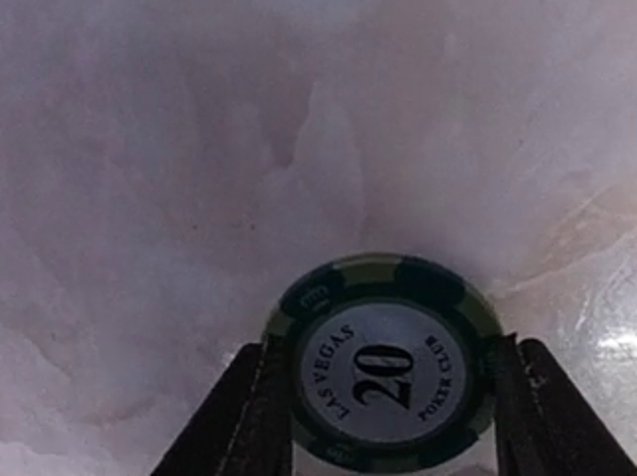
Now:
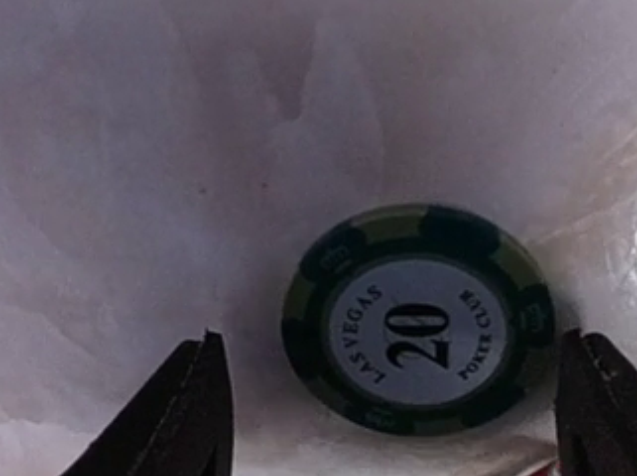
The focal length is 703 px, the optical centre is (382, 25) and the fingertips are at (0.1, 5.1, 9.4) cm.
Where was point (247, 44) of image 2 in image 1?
[248, 96]
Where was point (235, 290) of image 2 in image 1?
[215, 322]
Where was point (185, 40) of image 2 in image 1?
[192, 88]
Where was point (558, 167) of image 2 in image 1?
[520, 228]
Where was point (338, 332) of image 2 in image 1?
[310, 367]
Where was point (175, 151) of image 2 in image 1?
[172, 188]
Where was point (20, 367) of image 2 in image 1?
out of view
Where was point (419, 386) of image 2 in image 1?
[381, 424]
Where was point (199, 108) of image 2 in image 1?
[199, 150]
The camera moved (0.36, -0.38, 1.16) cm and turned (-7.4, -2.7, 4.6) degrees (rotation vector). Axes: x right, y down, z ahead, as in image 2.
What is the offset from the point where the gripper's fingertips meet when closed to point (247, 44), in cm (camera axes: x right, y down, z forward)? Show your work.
In image 1: (248, 96)
Lens distortion: small
Without the rotation = (248, 96) rotated by (7.4, 2.7, -4.6) degrees = (285, 14)
Shift in x = 285 - 247 = 38 px
Pixels from centre = 285 - 382 = -97 px
Depth = (focal length * move right - pixels from centre * move ahead) / shift = (703 * 0.36 - (-97) * 1.16) / 38 = (253.08 - (-112.52)) / 38 = 365.6 / 38 = 9.6 cm
Right of the camera = (x - centre x) * depth / focal length = (247 - 382) * 9.6 / 703 = -1.8 cm
Down from the camera = (y - centre y) * depth / focal length = (44 - 25) * 9.6 / 703 = 0.3 cm
From the fingertips = (right, down, depth) - fingertips = (-1.8, 0.3, 9.6) - (0.1, 5.1, 9.4) = (-1.9, -4.8, 0.2) cm
Between the fingers? no
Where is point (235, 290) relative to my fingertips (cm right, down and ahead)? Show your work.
In image 1: (215, 322)
Lens distortion: too large to triangulate
Depth by eye: about 9.9 cm
Right of the camera: about -2.2 cm
Down from the camera: about 4.0 cm
From the fingertips = (right, down, depth) - fingertips = (-2.2, 4.0, 9.9) - (0.1, 5.1, 9.4) = (-2.3, -1.1, 0.5) cm
Between the fingers? maybe
